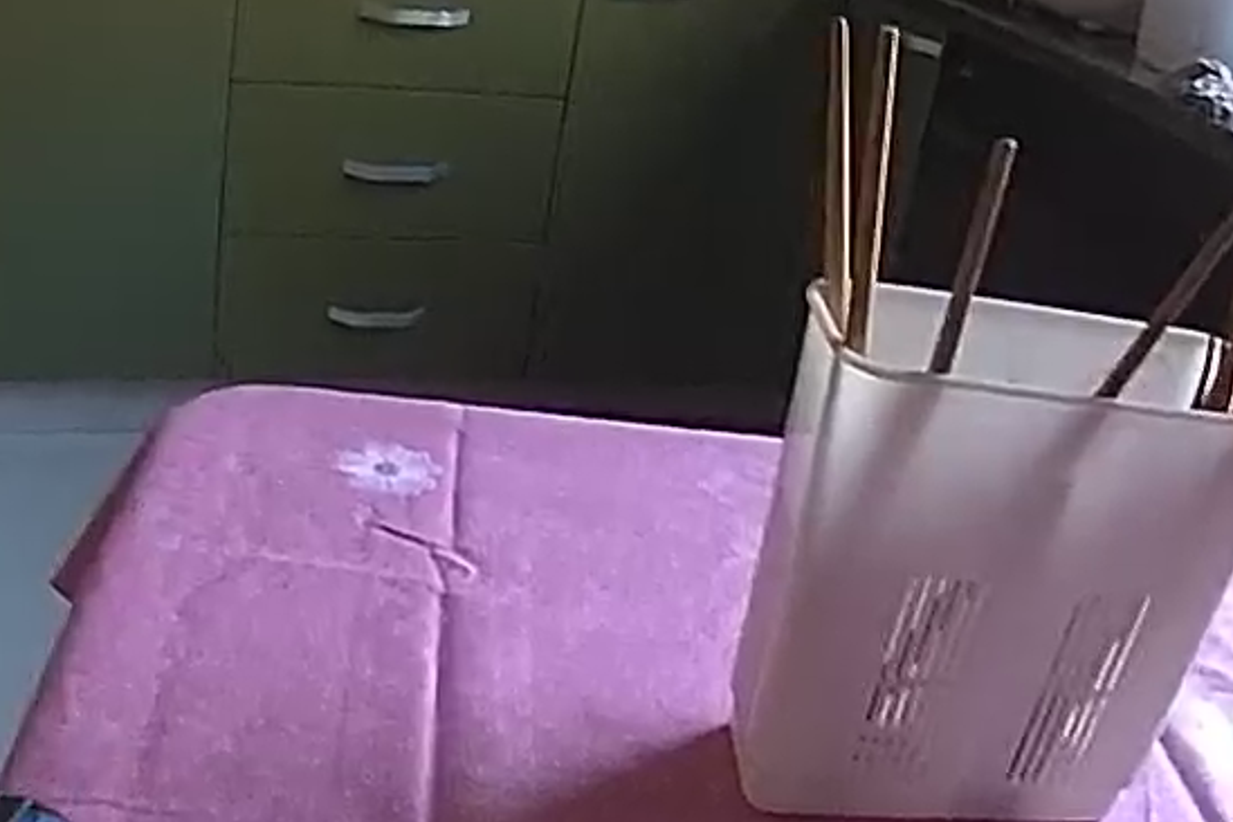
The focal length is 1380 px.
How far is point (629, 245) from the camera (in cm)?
205.5
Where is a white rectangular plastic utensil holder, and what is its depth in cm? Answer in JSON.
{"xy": [996, 564], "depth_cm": 37.9}
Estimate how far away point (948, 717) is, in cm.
40.7
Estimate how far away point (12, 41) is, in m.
1.605
